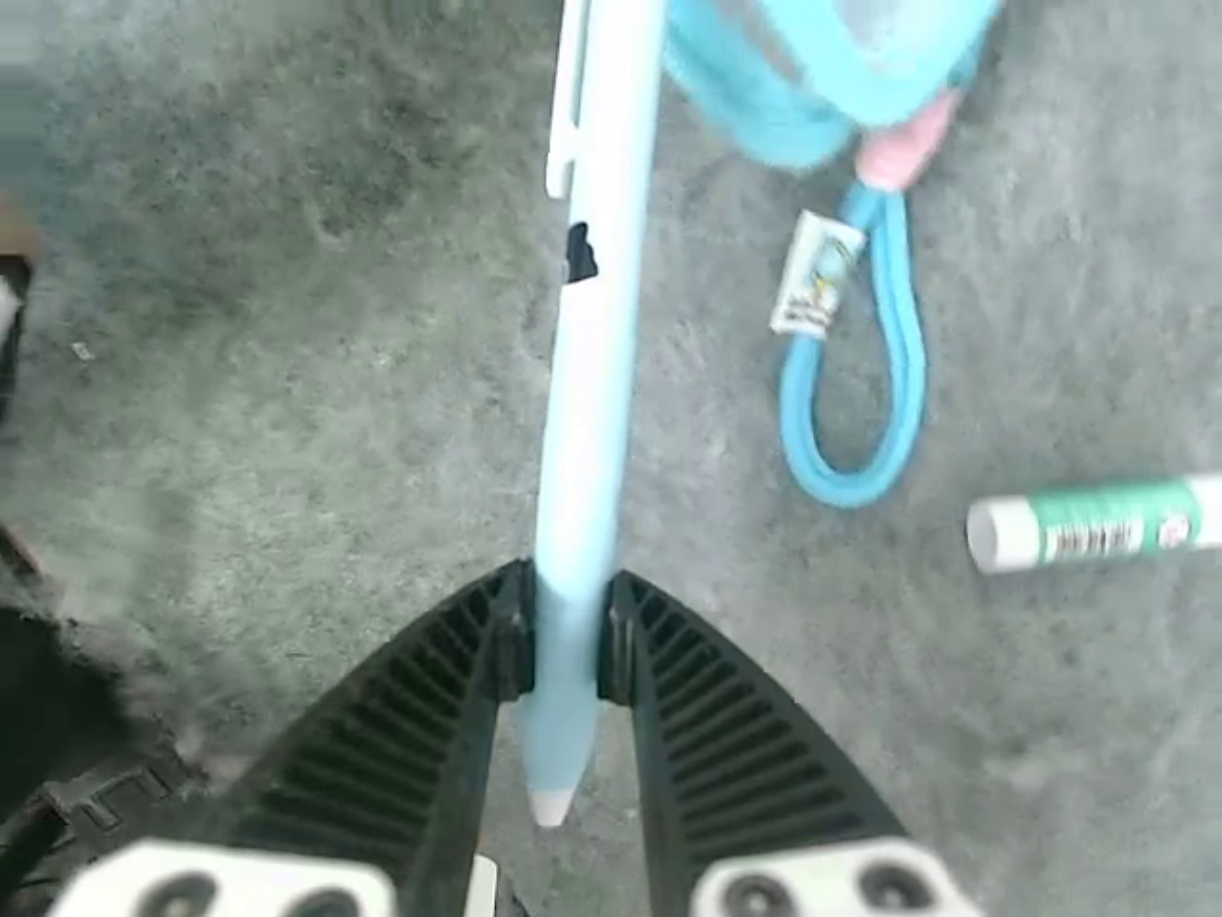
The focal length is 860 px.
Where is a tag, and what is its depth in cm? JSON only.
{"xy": [825, 247], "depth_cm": 23.0}
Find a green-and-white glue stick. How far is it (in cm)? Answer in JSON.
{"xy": [1121, 520], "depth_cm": 24.7}
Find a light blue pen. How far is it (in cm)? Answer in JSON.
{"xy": [608, 62], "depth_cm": 12.3}
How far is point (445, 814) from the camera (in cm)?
8.7
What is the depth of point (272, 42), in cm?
21.0
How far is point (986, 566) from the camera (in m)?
0.25
